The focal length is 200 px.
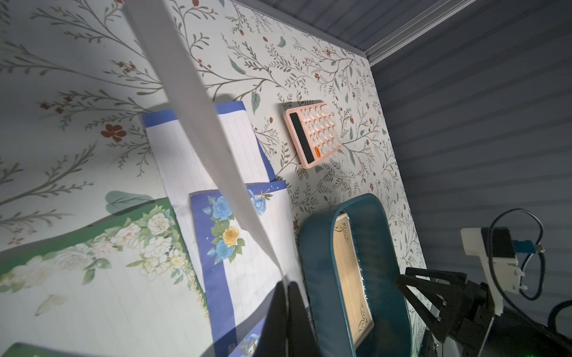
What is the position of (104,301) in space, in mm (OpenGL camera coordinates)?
(-127, -81, -140)

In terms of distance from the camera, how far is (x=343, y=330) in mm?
224

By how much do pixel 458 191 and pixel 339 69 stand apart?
19.24 inches

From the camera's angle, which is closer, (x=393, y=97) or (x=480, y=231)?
(x=480, y=231)

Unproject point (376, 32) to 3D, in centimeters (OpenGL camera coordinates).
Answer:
(25.3, 38.2, -56.1)

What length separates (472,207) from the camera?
57.4cm

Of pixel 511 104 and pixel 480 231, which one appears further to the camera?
pixel 511 104

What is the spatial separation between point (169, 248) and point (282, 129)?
0.656 ft

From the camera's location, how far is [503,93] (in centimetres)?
49.0

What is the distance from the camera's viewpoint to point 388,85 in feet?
2.146

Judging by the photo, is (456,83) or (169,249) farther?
(456,83)

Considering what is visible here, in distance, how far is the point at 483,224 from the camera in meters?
0.565

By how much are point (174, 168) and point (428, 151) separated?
696 mm

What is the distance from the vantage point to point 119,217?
0.500 ft

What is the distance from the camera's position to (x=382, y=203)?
48.5 centimetres

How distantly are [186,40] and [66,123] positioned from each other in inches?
5.43

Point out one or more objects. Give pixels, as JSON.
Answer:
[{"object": "white sheet", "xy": [198, 117]}]

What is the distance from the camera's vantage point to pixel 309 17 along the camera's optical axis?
16.75 inches
